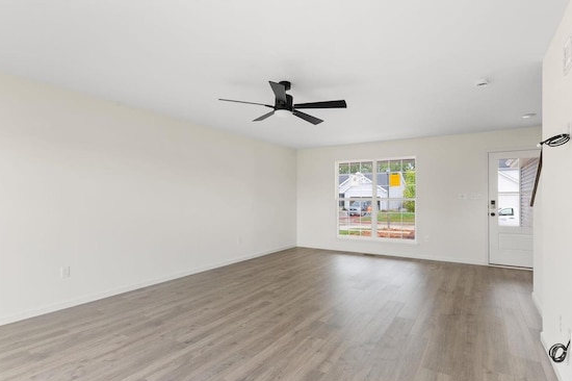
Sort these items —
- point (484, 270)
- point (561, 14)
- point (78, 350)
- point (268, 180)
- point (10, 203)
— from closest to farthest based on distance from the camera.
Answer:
point (561, 14)
point (78, 350)
point (10, 203)
point (484, 270)
point (268, 180)

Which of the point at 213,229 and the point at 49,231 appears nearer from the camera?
the point at 49,231

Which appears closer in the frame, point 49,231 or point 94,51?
point 94,51

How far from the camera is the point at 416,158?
6266 mm

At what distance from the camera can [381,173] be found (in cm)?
680

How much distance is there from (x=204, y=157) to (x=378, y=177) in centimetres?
384

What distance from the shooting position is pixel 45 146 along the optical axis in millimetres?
3475

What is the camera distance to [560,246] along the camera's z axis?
2027 millimetres

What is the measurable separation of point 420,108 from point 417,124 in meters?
0.92

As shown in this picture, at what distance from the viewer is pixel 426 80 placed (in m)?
3.24

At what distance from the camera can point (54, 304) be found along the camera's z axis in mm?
3481

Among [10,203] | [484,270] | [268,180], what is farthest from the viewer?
[268,180]

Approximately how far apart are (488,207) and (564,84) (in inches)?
163

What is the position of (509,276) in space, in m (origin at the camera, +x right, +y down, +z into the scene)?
(3.65, 1.40, 4.78)

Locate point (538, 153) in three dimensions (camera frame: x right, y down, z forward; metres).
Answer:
(4.45, -0.65, 5.19)

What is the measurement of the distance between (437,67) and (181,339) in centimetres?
351

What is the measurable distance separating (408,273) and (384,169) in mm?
2579

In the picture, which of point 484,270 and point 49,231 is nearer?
point 49,231

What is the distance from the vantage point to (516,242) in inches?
208

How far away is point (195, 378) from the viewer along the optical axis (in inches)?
84.3

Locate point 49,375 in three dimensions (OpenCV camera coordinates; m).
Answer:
(-1.72, 1.34, 2.22)

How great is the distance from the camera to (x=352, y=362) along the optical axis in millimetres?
2300

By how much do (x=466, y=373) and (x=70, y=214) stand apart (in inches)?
169
